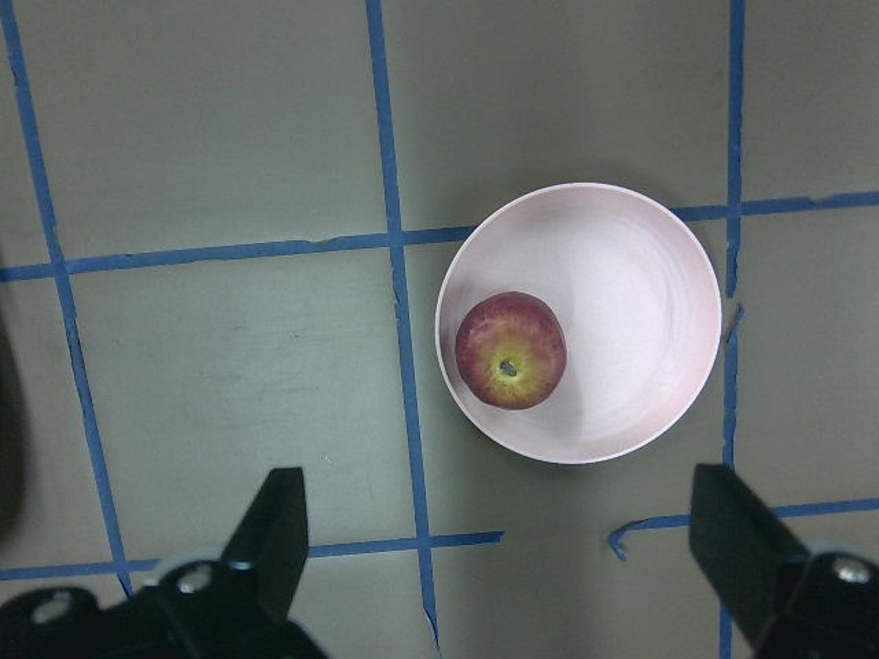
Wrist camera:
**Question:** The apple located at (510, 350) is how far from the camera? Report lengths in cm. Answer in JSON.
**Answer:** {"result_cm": 39.4}

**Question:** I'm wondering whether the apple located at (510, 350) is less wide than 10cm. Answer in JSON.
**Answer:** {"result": true}

